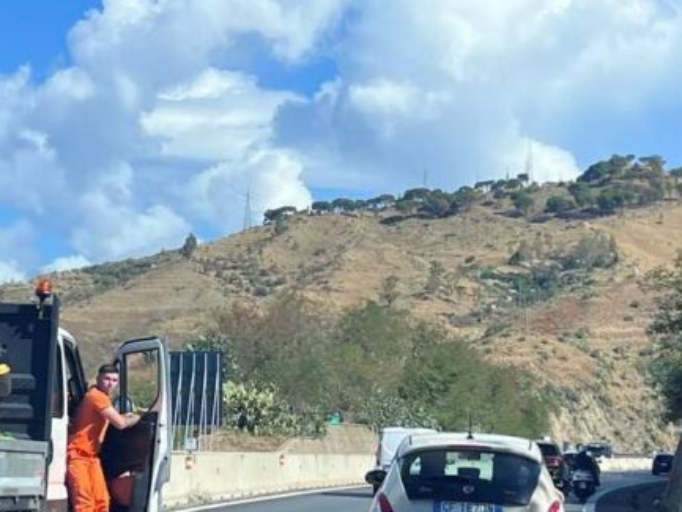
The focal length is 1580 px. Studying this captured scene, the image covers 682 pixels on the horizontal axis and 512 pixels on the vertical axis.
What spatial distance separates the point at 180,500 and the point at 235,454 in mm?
7104

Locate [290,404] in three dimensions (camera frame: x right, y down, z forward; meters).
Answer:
(-2.19, 6.43, 68.34)

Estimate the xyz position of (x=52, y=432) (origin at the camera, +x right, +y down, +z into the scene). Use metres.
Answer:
(-2.26, 1.39, 12.24)

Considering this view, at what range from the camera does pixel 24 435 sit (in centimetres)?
1223

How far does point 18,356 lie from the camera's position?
1224 centimetres

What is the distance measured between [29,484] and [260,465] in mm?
31799

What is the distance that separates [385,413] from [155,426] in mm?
63900

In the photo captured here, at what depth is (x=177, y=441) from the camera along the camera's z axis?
41.1 meters

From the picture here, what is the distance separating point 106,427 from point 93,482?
1.55ft

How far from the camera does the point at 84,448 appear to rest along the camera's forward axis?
1286 cm

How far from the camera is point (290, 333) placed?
237 feet

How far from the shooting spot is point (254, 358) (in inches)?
2793

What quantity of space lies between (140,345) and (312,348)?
59712mm

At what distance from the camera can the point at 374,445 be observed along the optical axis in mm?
69328

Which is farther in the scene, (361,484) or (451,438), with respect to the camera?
(361,484)

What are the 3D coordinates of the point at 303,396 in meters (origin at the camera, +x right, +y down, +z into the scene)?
(-1.70, 6.30, 70.76)

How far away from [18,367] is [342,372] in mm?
65487

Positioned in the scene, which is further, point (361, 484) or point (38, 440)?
point (361, 484)

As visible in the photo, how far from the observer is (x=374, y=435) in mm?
72281

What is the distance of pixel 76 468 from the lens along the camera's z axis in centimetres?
1283
